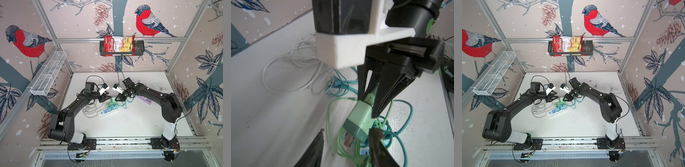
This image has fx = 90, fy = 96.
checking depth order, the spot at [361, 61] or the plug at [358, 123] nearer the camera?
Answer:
spot at [361, 61]
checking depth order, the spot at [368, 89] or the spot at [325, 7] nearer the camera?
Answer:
spot at [325, 7]
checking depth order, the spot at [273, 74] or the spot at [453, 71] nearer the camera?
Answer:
spot at [273, 74]
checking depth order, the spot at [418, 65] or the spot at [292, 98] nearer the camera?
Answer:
spot at [418, 65]
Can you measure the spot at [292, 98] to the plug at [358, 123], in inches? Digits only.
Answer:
8.4
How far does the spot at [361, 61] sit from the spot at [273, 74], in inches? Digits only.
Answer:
12.9
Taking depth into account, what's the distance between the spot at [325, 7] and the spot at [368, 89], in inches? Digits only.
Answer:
4.9
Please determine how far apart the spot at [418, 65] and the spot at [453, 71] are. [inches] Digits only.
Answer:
17.2
